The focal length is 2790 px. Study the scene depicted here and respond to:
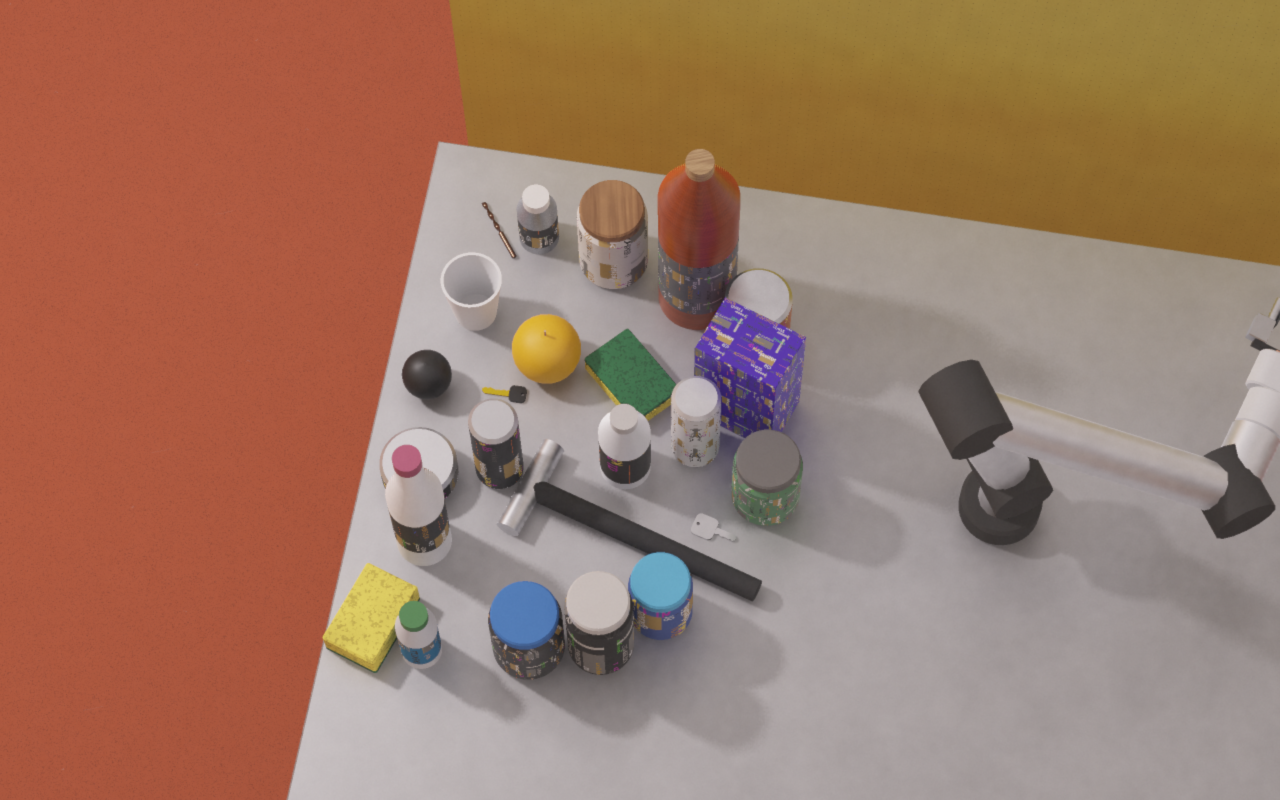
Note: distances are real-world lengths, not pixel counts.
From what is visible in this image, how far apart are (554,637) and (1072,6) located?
34.68 inches

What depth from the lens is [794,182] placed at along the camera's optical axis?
348.2cm

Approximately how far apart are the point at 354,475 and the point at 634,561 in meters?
0.882

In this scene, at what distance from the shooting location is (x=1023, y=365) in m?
3.120

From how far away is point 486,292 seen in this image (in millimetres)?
3149

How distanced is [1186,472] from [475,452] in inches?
29.51

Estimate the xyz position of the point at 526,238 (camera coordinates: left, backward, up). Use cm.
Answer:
(12.8, -315.5, 18.3)

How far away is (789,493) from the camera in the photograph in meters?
2.973

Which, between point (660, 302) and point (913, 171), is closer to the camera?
point (660, 302)

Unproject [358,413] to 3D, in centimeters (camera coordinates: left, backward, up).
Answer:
(38.9, -385.7, -1.9)

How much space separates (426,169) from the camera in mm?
4013

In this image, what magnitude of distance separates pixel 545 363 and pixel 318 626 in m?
0.821

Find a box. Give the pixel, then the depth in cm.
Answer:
(751, 368), 293.6 cm

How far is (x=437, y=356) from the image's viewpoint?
10.094ft

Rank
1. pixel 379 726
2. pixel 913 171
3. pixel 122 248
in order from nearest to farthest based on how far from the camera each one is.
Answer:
pixel 379 726
pixel 913 171
pixel 122 248

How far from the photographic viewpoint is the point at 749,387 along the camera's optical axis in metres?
2.959

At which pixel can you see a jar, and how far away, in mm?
(766,477), 2954 mm

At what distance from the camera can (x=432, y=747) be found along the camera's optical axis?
9.663 feet
